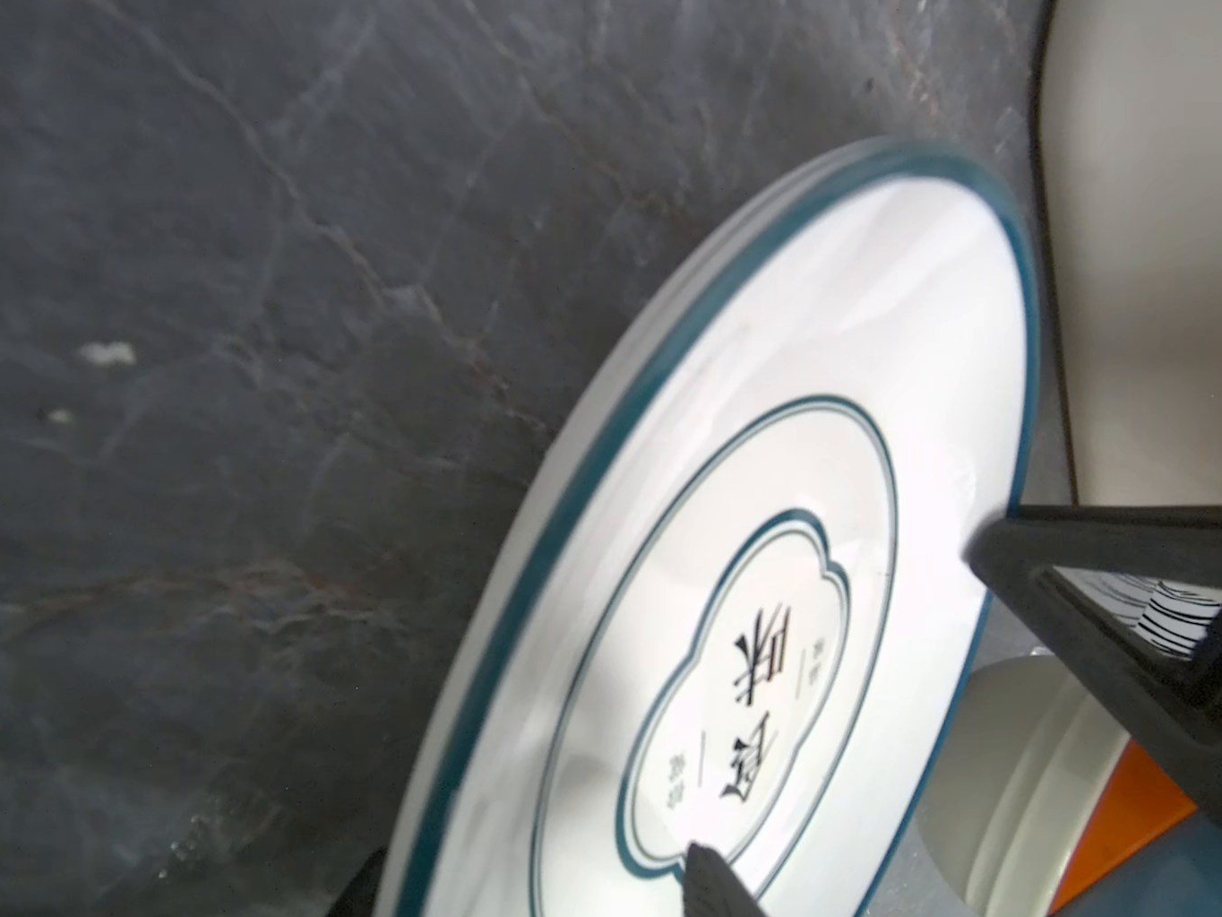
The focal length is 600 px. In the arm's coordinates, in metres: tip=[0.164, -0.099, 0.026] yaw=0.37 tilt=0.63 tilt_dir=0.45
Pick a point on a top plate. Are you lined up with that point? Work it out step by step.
Top plate: pixel (711, 661)
Going straight down, the gripper lands at: (531, 864)
Error right in the picture ≈ 0.051 m
Error up in the picture ≈ 0.010 m
Picture right, in the arm's axes = (cos(yaw), sin(yaw)) = (cos(0.37), sin(0.37)) = (0.932, 0.362)
Picture up, in the arm's axes = (-sin(yaw), cos(yaw)) = (-0.362, 0.932)
Move = error right · picture right + error up · picture up = 0.051 · (0.932, 0.362) + 0.010 · (-0.362, 0.932) = (0.044, 0.028) m
New position = tip + move = (0.164, -0.099) + (0.044, 0.028) = (0.208, -0.071) m
Distance to move = √(0.044² + 0.028²) = 0.052 m
Lined up (within 0.02 m)? 0.052 ≥ 0.02, so no
